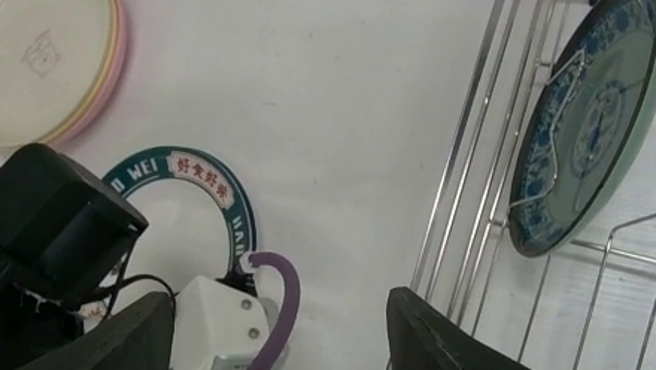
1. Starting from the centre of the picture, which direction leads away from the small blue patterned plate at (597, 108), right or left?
left
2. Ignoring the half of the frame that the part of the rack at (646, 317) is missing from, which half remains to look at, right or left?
right
